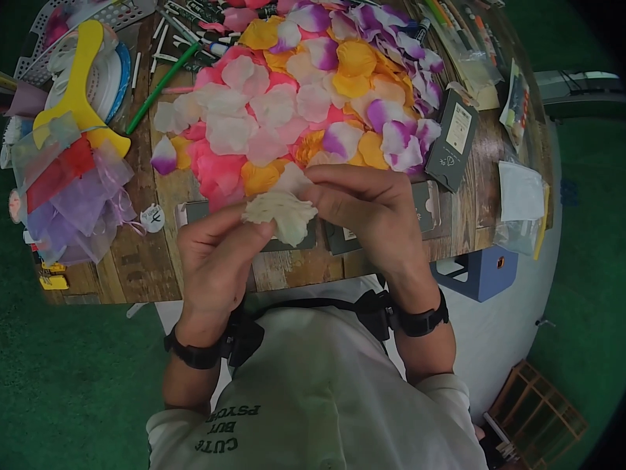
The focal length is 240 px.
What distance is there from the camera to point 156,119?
0.765 feet

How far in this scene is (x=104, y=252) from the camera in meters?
0.25

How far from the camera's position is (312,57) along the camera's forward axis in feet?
0.69

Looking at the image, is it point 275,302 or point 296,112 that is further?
point 275,302

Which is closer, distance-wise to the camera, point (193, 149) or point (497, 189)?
point (193, 149)

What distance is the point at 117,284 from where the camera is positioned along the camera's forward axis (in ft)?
0.88

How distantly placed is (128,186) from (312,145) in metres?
0.24

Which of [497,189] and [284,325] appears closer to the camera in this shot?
[284,325]

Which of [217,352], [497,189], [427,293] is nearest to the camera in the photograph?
[427,293]

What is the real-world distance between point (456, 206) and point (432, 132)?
124 mm

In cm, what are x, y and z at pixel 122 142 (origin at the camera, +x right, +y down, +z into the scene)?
(-24.3, -12.5, 22.3)

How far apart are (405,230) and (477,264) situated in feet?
2.54

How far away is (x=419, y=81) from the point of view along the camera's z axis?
22.3 cm

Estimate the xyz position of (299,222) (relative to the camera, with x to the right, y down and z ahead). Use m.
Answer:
(-0.009, -0.008, 0.164)

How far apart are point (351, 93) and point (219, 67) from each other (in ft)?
0.52

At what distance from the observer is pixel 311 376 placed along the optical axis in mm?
211

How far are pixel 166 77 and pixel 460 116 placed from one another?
1.326 ft

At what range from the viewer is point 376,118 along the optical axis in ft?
0.81

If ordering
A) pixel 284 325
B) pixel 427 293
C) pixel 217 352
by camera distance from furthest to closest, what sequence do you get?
pixel 284 325 > pixel 217 352 > pixel 427 293

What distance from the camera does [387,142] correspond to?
253 millimetres

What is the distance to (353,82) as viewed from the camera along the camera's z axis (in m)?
0.23

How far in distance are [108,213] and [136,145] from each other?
4.04 inches

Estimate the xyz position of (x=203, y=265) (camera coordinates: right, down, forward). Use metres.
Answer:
(-0.080, 0.022, 0.162)
